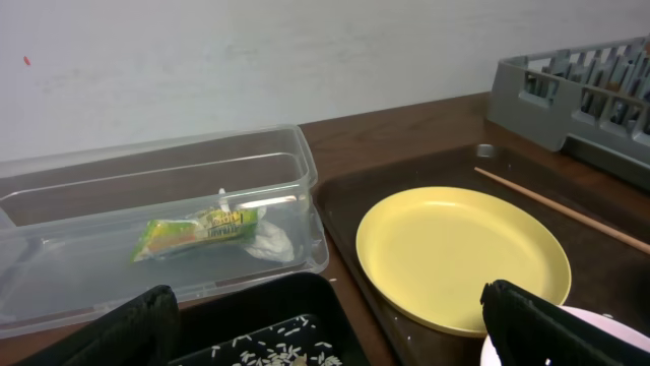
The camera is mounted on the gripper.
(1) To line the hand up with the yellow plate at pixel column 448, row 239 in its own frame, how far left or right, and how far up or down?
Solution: You'd move 124 millimetres right and 128 millimetres down.
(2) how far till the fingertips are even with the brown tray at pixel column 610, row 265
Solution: 166 millimetres from the fingertips.
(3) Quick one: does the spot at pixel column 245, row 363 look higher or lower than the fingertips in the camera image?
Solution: In the camera image, the spot at pixel column 245, row 363 appears lower than the fingertips.
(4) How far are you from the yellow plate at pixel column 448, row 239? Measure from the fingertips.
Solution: About 274 millimetres.
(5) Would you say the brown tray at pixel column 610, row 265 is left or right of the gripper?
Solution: The answer is right.
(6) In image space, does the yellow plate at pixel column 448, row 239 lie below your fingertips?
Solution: No.
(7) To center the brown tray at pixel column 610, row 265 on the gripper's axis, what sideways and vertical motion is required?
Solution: Shift 260 millimetres right and 127 millimetres down.
